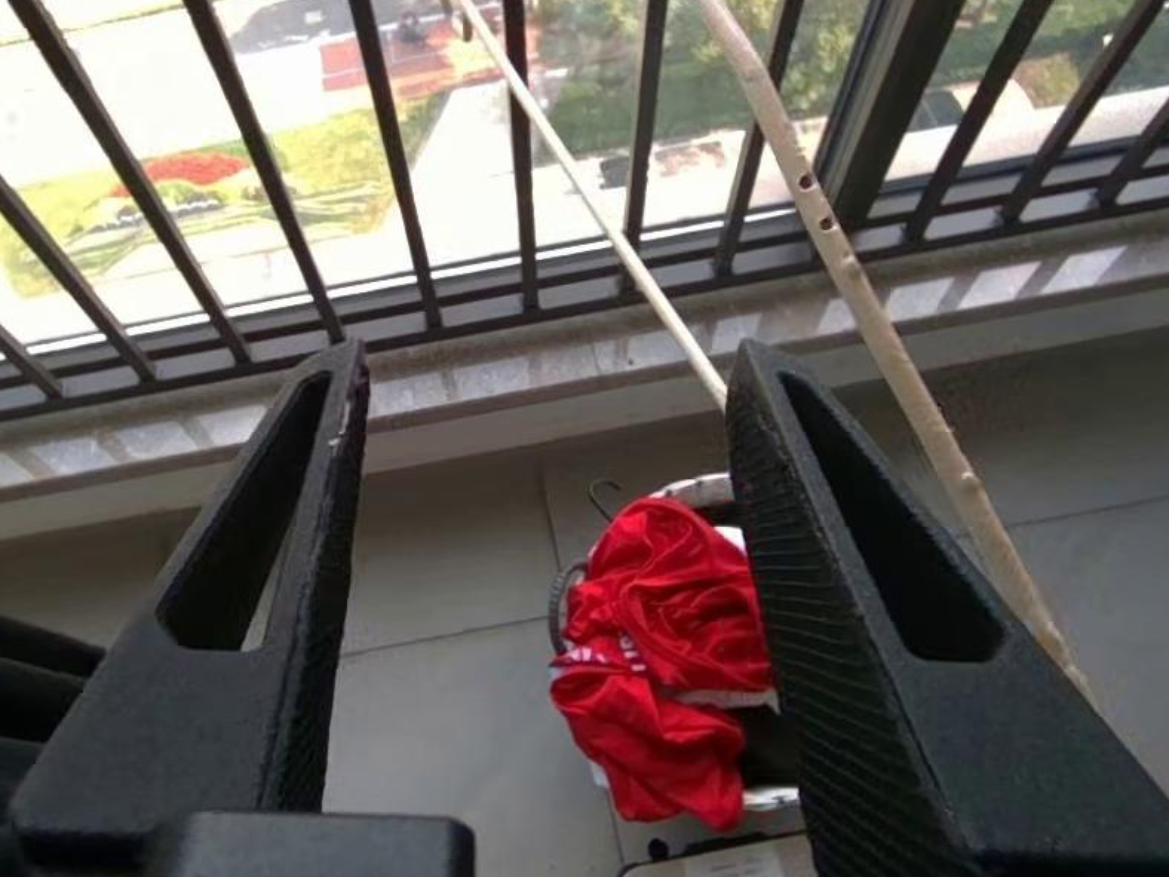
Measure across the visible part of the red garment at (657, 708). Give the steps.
True size: about 32.9 cm
Opposite edges: (637, 820), (693, 510)
Size in the image = sqrt((693 - 637)^2 + (820 - 510)^2) = 315 px
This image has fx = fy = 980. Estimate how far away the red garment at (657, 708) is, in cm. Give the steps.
Depth = focal length * true size / size in the image = 980 * 32.9 / 315 = 102.4 cm
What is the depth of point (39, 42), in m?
0.798
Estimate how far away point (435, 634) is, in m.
1.436
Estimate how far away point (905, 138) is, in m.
1.169
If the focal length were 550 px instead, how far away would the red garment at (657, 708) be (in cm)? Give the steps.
Depth = focal length * true size / size in the image = 550 * 32.9 / 315 = 57.4 cm
